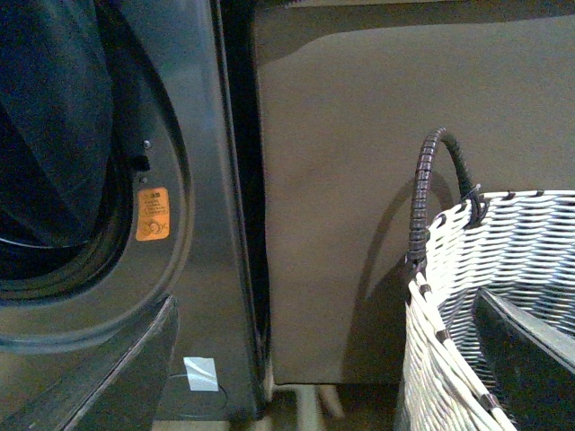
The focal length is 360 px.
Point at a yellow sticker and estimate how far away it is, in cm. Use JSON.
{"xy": [153, 199], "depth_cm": 36.4}
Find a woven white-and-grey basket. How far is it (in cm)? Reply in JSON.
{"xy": [508, 241], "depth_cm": 38.5}
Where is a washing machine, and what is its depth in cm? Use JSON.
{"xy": [176, 228], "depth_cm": 38.0}
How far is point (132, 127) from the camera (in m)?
0.325
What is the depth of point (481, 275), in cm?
40.3
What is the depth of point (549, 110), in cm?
32.1
